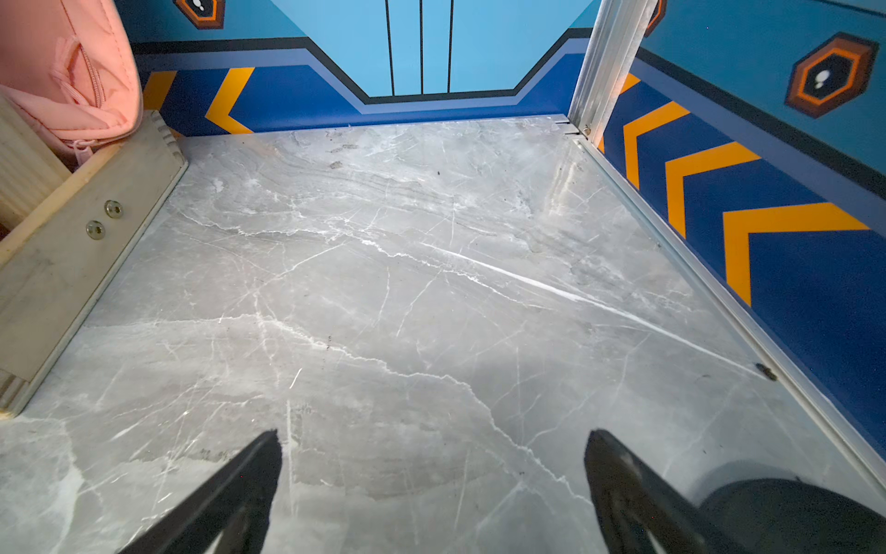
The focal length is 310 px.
Q: What is the full left/right, up/down, forward/back move of the jaws toward the pink bag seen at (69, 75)?
A) right 27.8 cm, then down 10.6 cm, then forward 20.6 cm
B) right 27.8 cm, then up 10.6 cm, then forward 20.6 cm
C) left 27.8 cm, then up 10.6 cm, then forward 20.6 cm
D) left 27.8 cm, then down 10.6 cm, then forward 20.6 cm
A: C)
